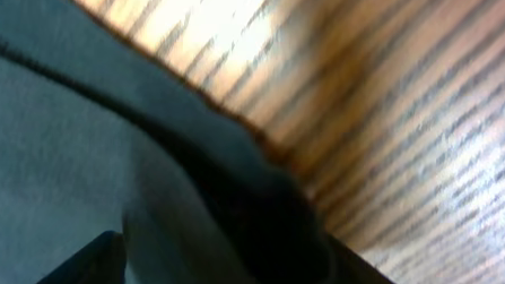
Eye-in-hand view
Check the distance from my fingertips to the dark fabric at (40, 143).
around 5.6 centimeters
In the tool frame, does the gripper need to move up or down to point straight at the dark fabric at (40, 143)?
up
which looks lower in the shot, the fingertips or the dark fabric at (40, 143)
the fingertips
